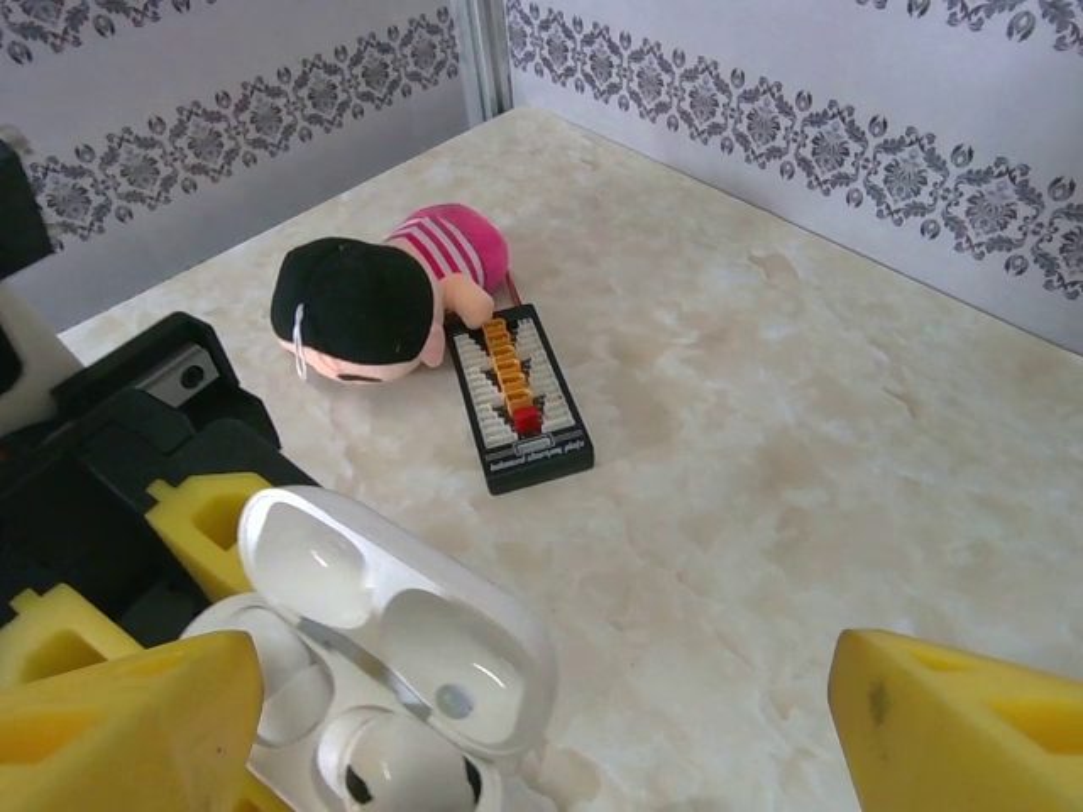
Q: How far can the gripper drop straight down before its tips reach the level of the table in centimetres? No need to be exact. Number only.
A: 25
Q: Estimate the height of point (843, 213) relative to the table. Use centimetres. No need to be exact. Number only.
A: 3
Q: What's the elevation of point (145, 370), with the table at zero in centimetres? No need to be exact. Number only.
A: 24
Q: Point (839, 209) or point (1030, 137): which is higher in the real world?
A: point (1030, 137)
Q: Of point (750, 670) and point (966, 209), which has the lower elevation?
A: point (750, 670)
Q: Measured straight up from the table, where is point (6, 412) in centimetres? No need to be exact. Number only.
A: 25
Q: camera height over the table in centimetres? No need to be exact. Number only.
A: 34
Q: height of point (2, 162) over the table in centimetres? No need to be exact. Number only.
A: 30
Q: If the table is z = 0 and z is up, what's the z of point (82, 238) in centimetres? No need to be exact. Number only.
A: 4
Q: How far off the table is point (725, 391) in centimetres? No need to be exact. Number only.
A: 0
